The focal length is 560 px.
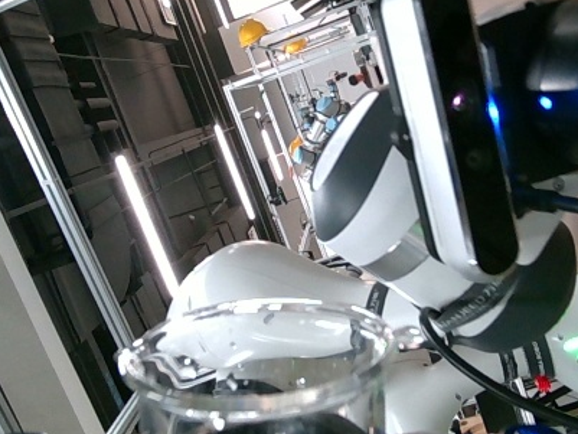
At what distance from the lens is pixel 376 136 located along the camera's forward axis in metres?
0.312

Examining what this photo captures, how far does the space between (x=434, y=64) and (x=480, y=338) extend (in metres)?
0.217

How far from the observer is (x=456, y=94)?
219 millimetres

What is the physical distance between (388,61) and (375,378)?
6.59 inches

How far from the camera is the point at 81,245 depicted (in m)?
1.565

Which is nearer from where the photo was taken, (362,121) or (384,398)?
(384,398)

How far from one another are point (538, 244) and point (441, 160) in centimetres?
8.8

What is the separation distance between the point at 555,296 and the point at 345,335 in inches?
10.76

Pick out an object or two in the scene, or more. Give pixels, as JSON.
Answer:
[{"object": "beaker", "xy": [257, 415]}]

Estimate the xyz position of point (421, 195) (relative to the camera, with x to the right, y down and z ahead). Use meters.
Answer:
(0.059, -0.010, 0.247)

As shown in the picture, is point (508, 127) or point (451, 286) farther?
point (451, 286)

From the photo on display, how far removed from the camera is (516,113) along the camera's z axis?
0.806 feet

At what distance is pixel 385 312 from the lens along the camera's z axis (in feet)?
1.475

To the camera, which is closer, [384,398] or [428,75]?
[384,398]

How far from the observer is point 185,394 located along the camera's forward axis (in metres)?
0.102

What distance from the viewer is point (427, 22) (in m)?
0.213

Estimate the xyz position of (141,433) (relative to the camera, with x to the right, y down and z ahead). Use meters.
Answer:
(-0.028, 0.041, 0.109)

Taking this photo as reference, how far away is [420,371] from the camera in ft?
2.695
